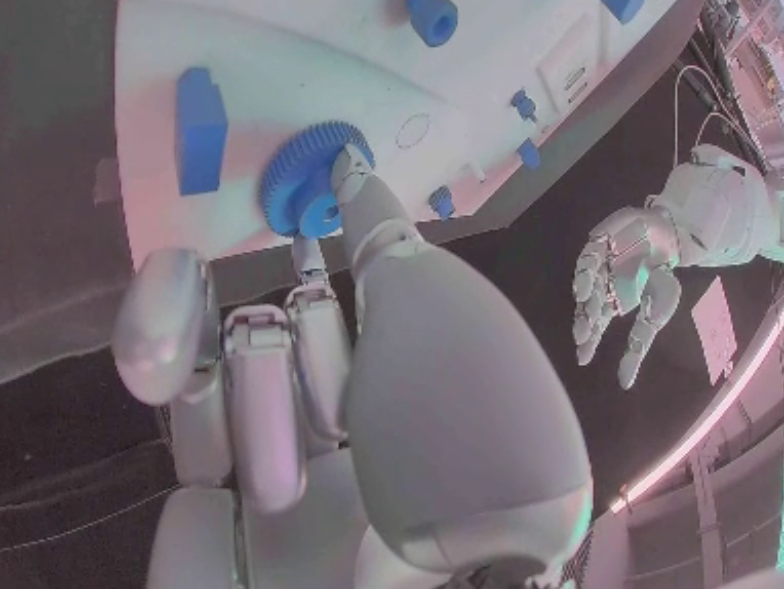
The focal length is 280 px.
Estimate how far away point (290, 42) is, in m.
0.07
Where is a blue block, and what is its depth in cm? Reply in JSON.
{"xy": [202, 130], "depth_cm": 5.7}
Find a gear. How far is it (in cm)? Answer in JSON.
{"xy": [308, 177], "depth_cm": 11.9}
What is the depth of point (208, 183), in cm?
6.9
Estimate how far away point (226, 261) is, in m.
0.16
